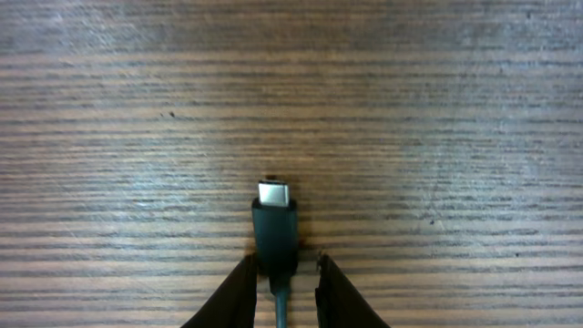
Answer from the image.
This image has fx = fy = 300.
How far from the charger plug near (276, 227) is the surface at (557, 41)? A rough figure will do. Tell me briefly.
Going straight from the surface at (557, 41) to the charger plug near (276, 227) covers 0.08 meters.
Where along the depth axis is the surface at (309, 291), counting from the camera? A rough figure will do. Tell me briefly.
The distance between the lens and the surface at (309, 291) is 0.10 meters.
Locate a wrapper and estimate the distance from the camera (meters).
No wrapper in view, so I can't say.
